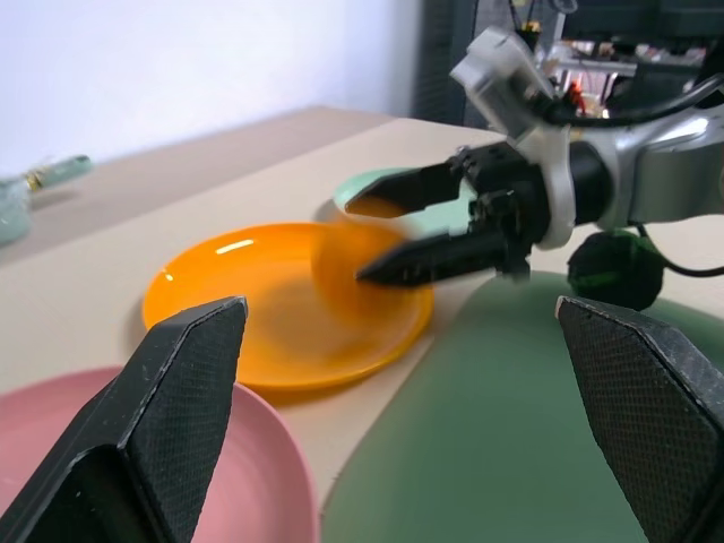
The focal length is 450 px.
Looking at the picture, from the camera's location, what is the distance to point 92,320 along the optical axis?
29.2 cm

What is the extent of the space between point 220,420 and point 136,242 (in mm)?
356

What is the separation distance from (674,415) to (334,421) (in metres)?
0.185

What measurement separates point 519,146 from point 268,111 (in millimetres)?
658

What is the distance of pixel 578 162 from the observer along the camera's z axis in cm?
25.1

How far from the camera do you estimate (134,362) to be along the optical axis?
0.069 m

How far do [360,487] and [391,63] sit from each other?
1.083 m

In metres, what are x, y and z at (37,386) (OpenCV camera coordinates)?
(-0.159, 0.056, 0.216)

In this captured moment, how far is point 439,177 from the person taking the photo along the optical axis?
297 millimetres

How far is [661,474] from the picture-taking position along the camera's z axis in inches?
2.66

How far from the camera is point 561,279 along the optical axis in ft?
1.159

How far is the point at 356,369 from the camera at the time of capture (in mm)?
255

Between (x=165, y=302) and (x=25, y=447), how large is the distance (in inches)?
4.52

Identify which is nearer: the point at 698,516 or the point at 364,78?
the point at 698,516

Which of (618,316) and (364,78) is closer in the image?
(618,316)

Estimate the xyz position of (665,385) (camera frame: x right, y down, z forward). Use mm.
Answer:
(45, 17, 66)

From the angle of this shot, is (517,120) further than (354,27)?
No

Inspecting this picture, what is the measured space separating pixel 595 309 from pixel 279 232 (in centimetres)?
31.5

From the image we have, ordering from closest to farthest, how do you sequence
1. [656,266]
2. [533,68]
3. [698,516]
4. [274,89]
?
[698,516] < [533,68] < [656,266] < [274,89]

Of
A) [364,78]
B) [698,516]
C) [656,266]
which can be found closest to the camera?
[698,516]

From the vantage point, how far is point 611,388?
0.261 ft

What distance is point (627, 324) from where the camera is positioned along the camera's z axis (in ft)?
0.247

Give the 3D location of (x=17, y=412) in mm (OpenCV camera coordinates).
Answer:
(-165, 67, 211)
